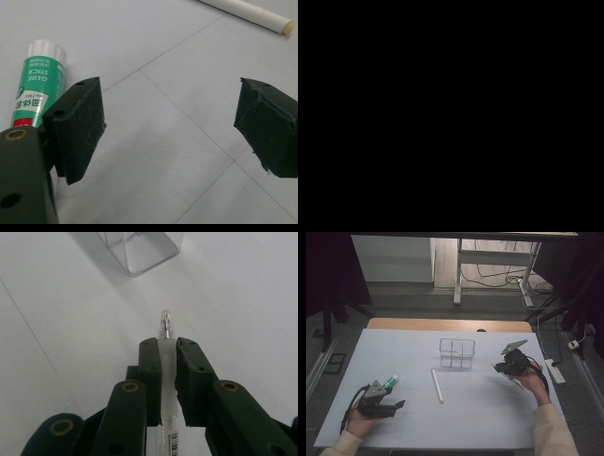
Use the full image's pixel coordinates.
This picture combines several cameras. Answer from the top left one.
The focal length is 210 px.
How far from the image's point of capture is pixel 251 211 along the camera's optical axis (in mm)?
112

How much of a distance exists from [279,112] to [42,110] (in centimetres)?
11.0

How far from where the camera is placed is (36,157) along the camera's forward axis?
6.3 centimetres

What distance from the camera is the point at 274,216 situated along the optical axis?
0.112 m

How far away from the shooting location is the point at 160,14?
18.8cm

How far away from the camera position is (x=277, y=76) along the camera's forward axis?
0.159 m

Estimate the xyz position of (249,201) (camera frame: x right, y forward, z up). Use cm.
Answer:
(5.6, 11.5, -5.0)

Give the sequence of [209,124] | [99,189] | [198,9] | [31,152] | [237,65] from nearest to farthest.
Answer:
[31,152] < [99,189] < [209,124] < [237,65] < [198,9]

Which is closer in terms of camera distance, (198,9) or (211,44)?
(211,44)

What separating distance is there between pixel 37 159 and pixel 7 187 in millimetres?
11

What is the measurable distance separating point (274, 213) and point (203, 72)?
101 mm

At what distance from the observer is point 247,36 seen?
17.9 cm

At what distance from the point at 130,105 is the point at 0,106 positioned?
0.278ft

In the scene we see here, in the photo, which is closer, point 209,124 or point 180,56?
point 209,124

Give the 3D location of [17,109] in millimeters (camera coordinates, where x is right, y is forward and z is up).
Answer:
(-69, 111, 1)

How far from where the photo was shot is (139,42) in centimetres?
17.1

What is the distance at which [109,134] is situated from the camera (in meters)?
0.132
